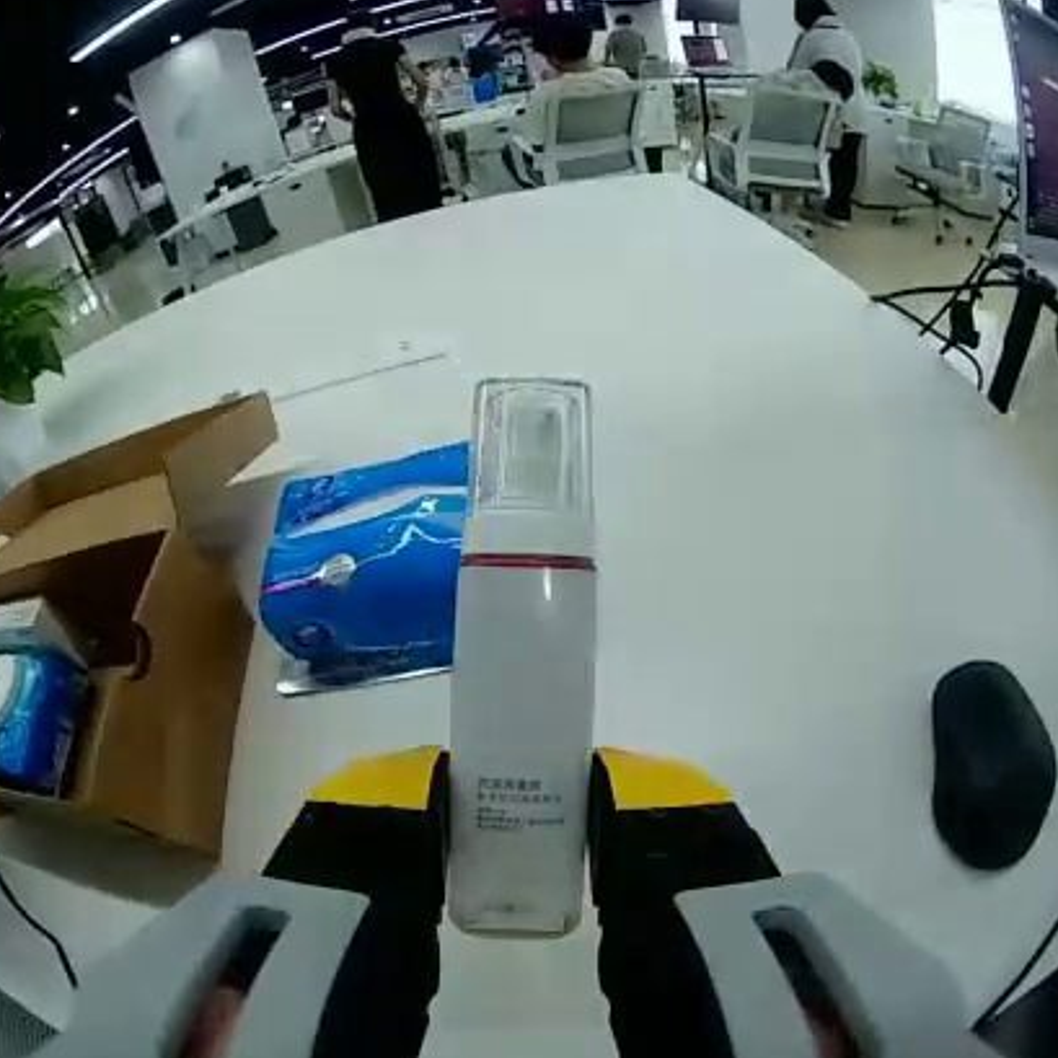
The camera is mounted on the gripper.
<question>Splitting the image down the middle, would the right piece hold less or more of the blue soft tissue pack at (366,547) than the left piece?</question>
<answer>Less.</answer>
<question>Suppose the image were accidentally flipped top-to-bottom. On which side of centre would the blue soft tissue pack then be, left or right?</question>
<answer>Left.</answer>
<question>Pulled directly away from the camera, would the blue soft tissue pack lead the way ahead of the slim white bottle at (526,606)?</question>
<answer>Yes.</answer>
